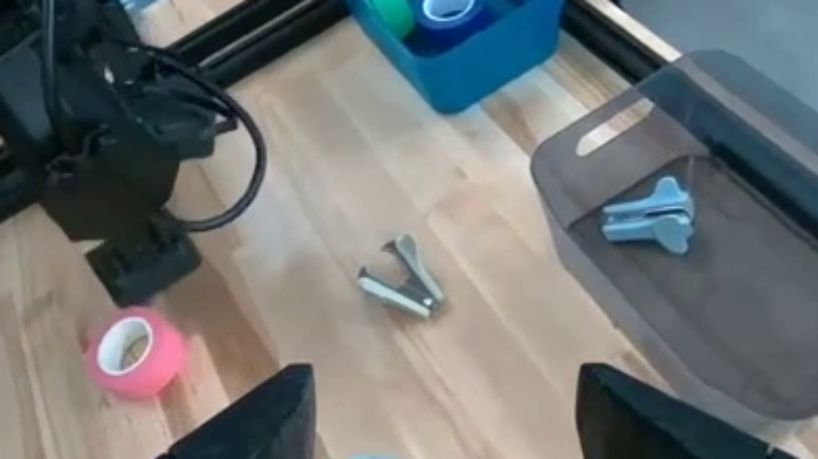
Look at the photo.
Estimate the tape roll @ <136, 349>'s real width, not how big it looks in the image. Tell me briefly.
A grasp on the tape roll @ <136, 349> requires a jaw opening of about 5.9 centimeters.
Give the depth of the tape roll @ <136, 349> relative to the camera. Tell me briefly.
The z-distance from the camera to the tape roll @ <136, 349> is 48.5 centimeters.
